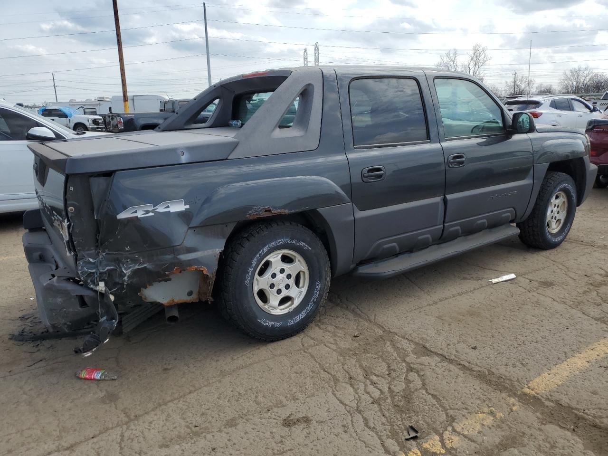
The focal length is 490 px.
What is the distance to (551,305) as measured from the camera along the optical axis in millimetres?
3924

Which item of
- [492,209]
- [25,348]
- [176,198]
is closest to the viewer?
[176,198]

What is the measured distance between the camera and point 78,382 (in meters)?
2.99

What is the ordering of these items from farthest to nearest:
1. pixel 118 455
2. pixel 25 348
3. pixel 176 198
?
pixel 25 348
pixel 176 198
pixel 118 455

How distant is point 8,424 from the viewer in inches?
102

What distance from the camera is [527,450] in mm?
2318

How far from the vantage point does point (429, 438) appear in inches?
95.0

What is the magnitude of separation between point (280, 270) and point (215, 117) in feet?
6.25

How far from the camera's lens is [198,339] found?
11.5ft

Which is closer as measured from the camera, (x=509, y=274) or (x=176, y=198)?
(x=176, y=198)

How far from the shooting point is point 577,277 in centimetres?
452

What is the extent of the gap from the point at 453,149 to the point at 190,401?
2776mm

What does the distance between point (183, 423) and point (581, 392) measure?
7.21 ft

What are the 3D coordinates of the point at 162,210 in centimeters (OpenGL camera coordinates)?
(-80, 10, -277)

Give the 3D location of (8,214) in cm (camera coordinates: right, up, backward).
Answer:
(-463, 20, -770)

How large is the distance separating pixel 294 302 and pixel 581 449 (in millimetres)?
1819

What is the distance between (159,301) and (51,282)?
613mm

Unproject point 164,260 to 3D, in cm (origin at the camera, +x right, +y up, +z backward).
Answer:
(-80, -19, -282)

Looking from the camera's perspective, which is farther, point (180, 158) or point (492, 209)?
point (492, 209)

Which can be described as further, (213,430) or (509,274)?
(509,274)

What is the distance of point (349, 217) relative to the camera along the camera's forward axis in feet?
11.4

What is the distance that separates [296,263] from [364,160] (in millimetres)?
892

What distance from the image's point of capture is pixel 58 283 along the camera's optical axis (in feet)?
9.23
